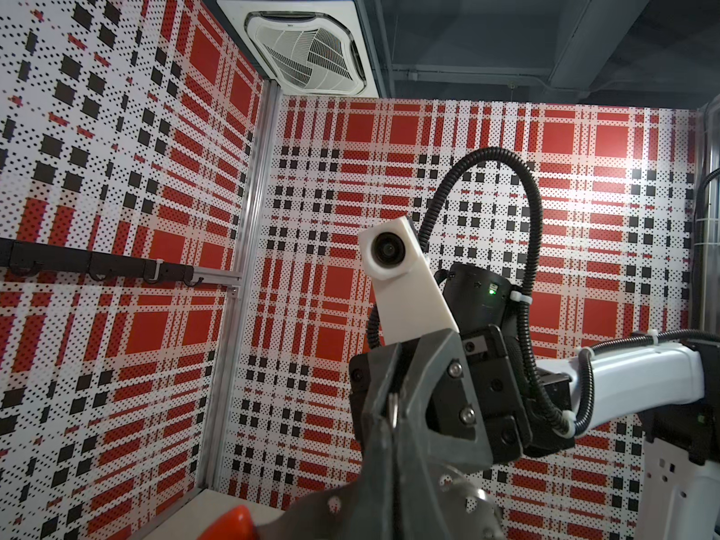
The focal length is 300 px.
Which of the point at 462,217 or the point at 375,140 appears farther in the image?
the point at 375,140

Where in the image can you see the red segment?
[230,524]

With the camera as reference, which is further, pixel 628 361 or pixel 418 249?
pixel 628 361

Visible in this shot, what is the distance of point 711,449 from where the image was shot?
0.896 feet

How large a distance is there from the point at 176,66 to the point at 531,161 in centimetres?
73.6

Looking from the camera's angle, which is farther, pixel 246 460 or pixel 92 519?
pixel 246 460

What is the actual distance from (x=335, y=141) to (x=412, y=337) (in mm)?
698

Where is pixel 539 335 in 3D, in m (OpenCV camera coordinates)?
(0.396, 0.135, 0.627)

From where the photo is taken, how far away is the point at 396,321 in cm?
20.2

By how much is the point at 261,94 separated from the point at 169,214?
400mm

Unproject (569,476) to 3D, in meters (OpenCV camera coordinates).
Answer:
(0.438, 0.401, 0.590)

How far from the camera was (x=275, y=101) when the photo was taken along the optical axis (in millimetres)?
827

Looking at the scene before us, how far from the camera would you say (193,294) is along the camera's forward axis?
0.69 meters

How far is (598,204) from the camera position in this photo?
2.026 ft

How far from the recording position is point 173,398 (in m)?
0.69

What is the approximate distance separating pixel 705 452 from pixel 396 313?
364 millimetres

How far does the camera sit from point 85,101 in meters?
0.47

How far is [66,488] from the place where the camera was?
1.747 feet
